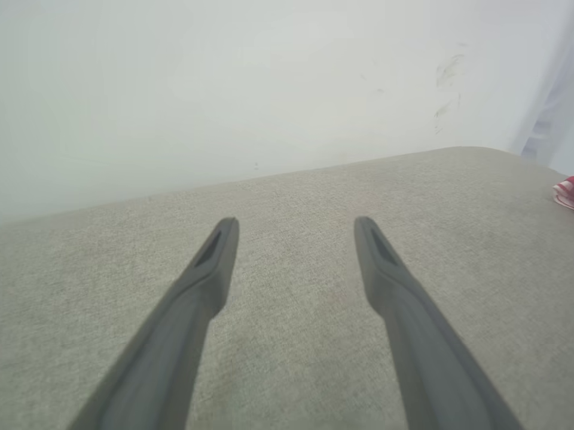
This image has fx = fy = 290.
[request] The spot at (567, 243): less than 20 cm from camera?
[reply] No.
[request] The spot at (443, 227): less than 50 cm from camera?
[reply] Yes.
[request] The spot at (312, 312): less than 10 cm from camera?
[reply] No.
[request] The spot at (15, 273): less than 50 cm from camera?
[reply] Yes.
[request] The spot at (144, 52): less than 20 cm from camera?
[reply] No.
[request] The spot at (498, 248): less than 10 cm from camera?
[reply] No.
